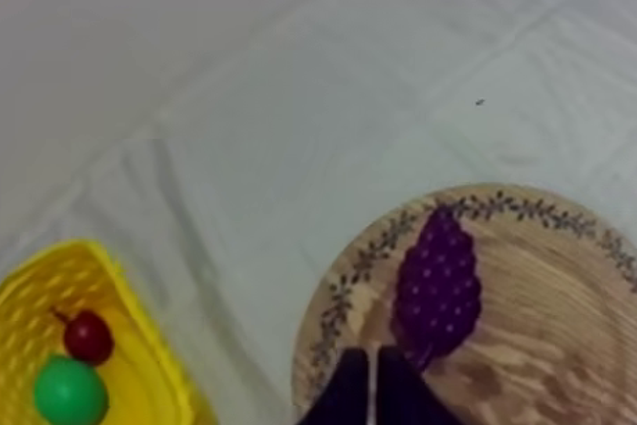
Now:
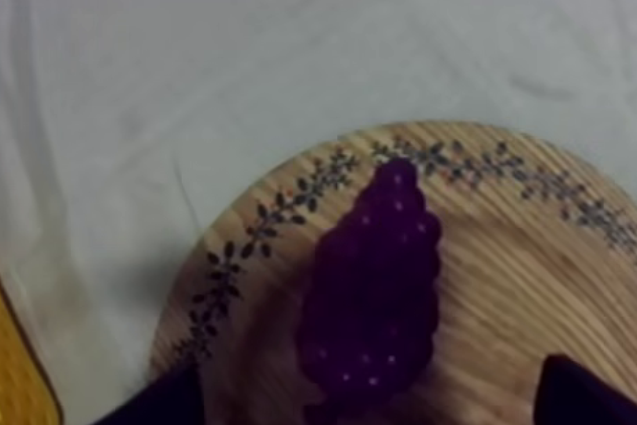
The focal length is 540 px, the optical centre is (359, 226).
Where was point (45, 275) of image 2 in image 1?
[199, 320]
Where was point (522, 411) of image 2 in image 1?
[547, 350]
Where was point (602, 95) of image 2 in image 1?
[557, 154]
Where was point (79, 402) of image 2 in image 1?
[227, 410]
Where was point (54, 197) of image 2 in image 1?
[205, 269]
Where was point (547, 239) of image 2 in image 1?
[538, 240]
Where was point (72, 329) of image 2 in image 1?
[223, 356]
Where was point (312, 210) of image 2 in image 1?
[393, 248]
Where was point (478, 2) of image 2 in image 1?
[472, 116]
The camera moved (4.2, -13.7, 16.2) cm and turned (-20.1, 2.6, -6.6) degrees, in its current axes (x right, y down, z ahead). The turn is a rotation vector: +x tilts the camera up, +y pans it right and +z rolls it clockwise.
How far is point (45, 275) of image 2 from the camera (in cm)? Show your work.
In image 1: (199, 320)
Lens distortion: too large to triangulate
Depth by eye ≈ 32.4 cm
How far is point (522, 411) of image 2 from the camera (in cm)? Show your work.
In image 1: (547, 350)
Lens distortion: too large to triangulate
Depth by eye ≈ 27.8 cm
